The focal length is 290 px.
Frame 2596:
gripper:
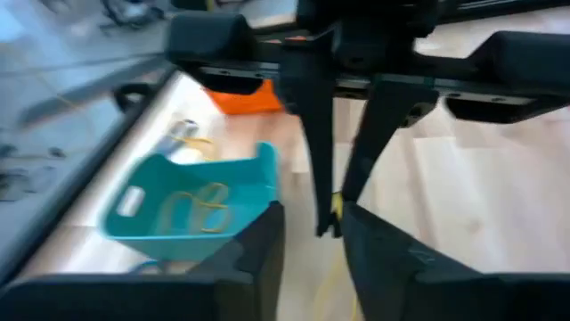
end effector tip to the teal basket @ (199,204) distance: 229 millimetres
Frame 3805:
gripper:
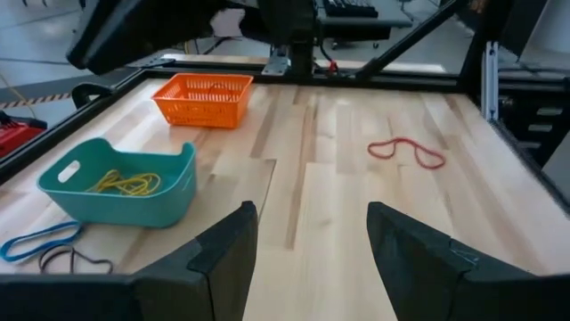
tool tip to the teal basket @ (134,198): 239 millimetres
